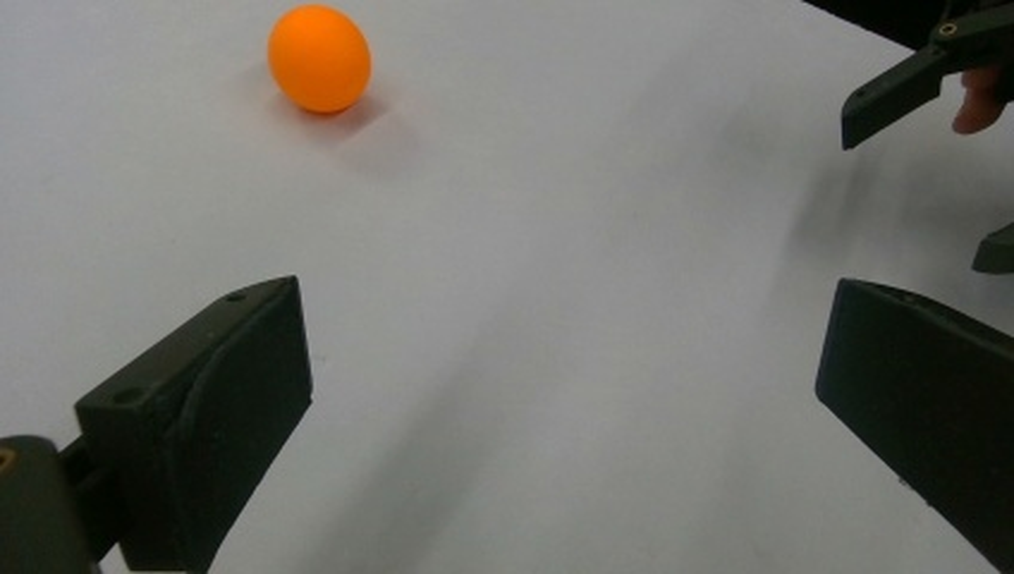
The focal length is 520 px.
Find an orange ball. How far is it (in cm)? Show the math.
Pixel: (319, 51)
Edge pixels: (269, 58), (369, 58)
Size in pixels = 369 - 269 = 100 px
True size ≈ 3.8 cm
Depth = focal length * true size / size in pixels = 520 * 3.8 / 100 = 19.8 cm
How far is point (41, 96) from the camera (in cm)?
20.0
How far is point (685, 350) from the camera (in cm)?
19.1
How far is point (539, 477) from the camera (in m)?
0.156
